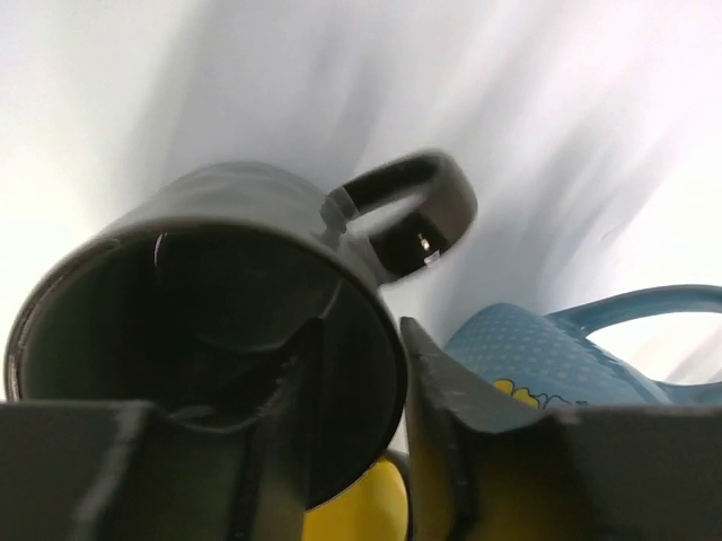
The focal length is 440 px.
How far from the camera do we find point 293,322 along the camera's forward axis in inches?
7.18

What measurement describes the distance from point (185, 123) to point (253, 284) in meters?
0.064

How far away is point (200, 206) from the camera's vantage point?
10.3cm

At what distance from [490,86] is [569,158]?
0.047m

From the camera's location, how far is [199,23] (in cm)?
14.3

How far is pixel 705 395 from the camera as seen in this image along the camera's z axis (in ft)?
0.426

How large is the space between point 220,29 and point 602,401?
0.166 meters

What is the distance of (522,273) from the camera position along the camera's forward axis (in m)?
0.201

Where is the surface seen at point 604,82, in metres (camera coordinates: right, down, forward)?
(0.093, -0.074, 0.169)

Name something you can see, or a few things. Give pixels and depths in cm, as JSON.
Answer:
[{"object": "dark grey mug", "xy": [203, 293], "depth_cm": 17.3}]

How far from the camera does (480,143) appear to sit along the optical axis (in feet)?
0.566

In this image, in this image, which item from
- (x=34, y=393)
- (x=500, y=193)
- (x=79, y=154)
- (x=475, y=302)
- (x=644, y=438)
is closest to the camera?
(x=644, y=438)

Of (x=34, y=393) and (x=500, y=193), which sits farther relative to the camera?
(x=500, y=193)

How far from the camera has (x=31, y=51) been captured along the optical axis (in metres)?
0.139

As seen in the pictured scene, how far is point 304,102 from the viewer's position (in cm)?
15.7

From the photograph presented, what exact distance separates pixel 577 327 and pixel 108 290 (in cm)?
17.1

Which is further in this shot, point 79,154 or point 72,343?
point 79,154

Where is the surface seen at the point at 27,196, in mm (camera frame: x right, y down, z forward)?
(-122, -28, 157)
